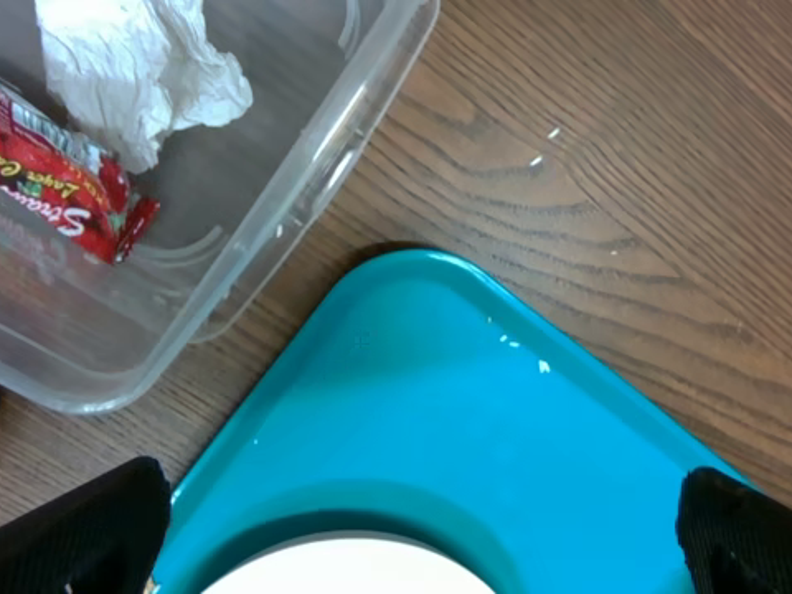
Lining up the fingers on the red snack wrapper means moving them 13 centimeters to the left and 3 centimeters up.
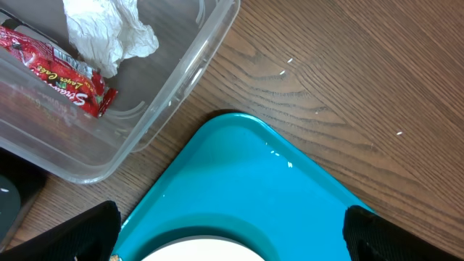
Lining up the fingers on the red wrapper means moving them 13 centimeters to the left and 3 centimeters up.
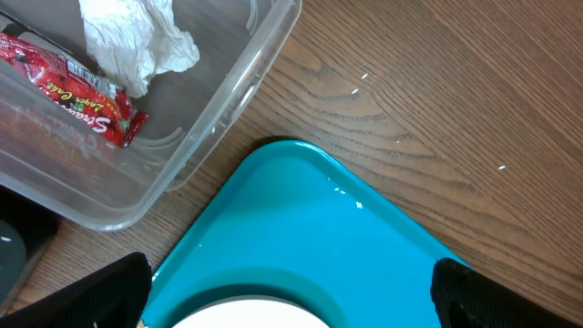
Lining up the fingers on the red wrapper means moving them 13 centimeters to the left and 3 centimeters up.
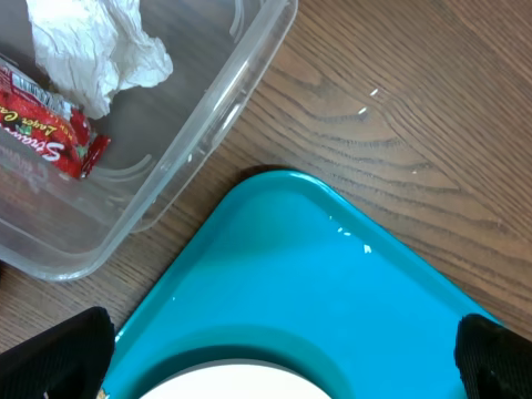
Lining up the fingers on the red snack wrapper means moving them 14 centimeters to the left and 3 centimeters up.
